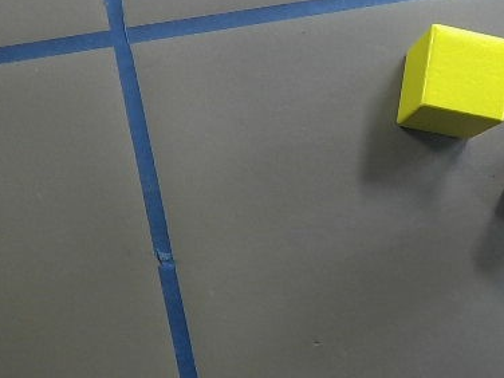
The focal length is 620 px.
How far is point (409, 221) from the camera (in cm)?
38.9
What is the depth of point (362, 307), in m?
0.380
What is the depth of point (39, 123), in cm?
35.9
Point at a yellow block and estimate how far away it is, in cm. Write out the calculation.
Position in the image: (456, 69)
Endpoints: (447, 135), (465, 31)
Apparent span = sqrt((465 - 447)^2 + (135 - 31)^2) = 106 px
Real span: about 6.2 cm
Depth = focal length * real span / apparent span = 620 * 6.2 / 106 = 36.3 cm
